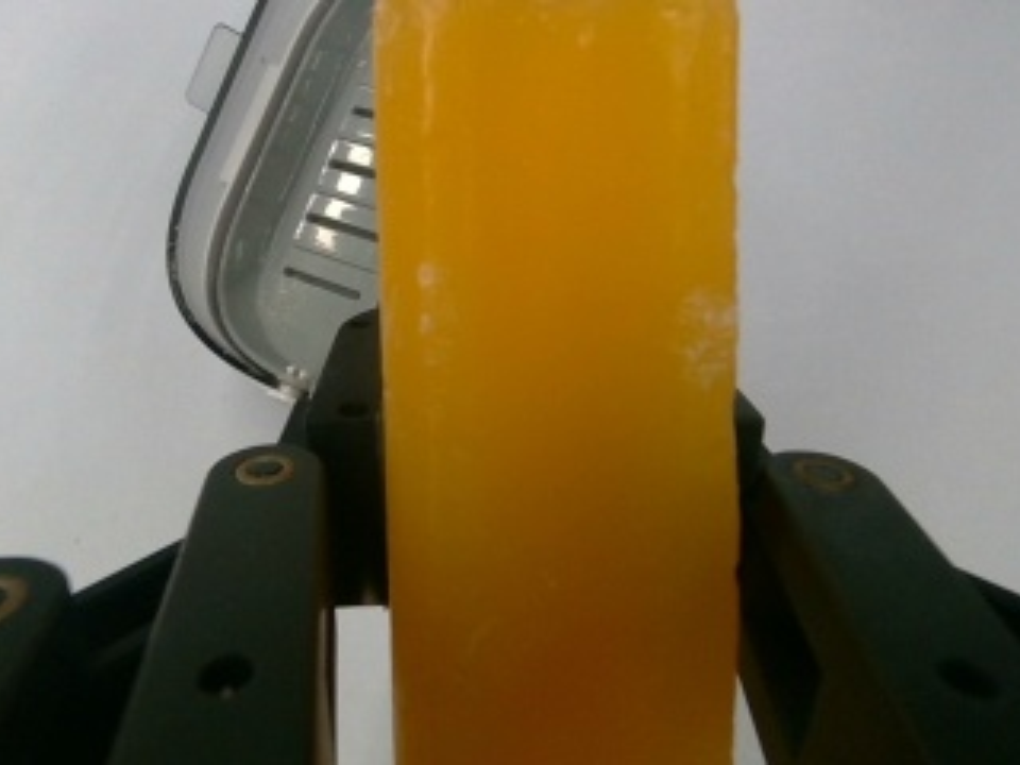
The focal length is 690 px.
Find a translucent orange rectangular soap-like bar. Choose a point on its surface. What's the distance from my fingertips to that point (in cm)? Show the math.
Where the fingertips would meet: at (521, 395), depth ≈ 11.2 cm
Translucent orange rectangular soap-like bar: at (556, 103), depth ≈ 6.9 cm
Forward = object depth - fingertip depth = 6.9 - 11.2 = -4.3 cm
Right of the fingertips ≈ 0.0 cm
Down from the fingertips ≈ -3.0 cm
Total distance = sqrt(forward^2 + right^2 + down^2) = sqrt((-4.3)^2 + 0.0^2 + (-3.0)^2) = 5.2 cm
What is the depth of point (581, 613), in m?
0.073
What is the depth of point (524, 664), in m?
0.073
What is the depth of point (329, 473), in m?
0.084
